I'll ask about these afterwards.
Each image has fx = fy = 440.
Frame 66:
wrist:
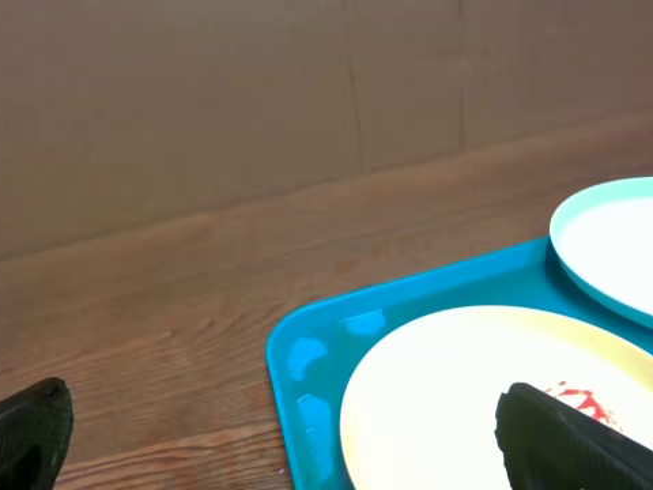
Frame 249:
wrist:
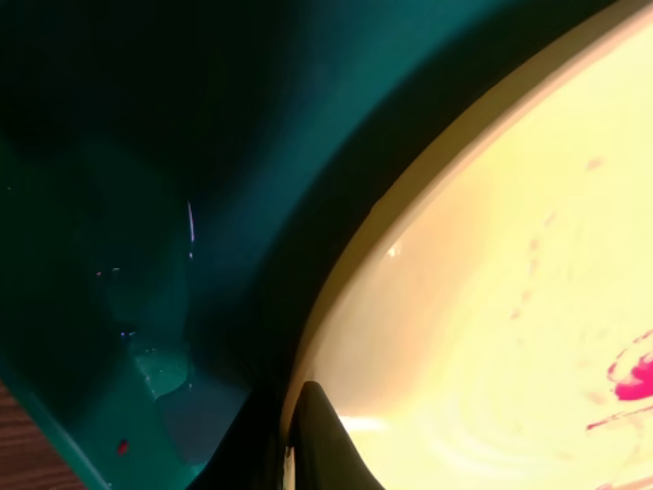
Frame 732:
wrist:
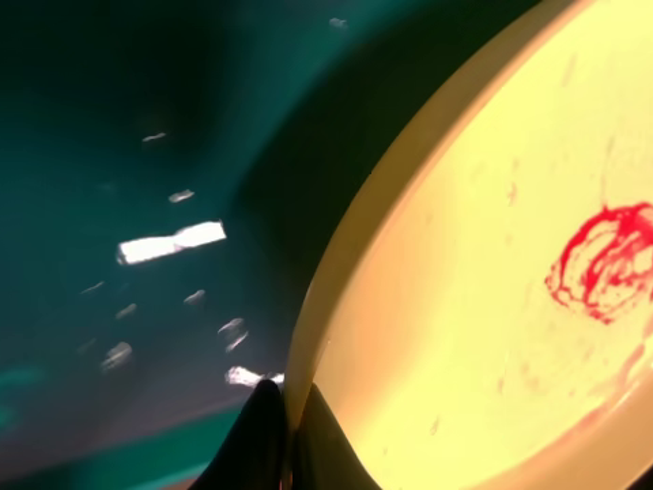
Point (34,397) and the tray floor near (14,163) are 80 millimetres apart.
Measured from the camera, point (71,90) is 87 millimetres away.
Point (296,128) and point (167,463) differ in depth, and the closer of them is point (296,128).
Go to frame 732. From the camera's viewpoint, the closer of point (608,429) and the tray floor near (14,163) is the tray floor near (14,163).
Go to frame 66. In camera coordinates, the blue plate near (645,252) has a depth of 363 millimetres.
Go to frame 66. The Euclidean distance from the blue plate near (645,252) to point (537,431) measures 347 millimetres.
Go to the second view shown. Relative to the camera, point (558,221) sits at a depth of 87 millimetres.
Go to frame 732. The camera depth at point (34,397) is 130 millimetres.
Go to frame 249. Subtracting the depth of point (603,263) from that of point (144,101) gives -35 millimetres.
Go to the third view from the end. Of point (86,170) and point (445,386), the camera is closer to point (445,386).
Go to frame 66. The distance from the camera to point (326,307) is 360 millimetres.
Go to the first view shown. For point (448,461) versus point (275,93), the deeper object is point (275,93).
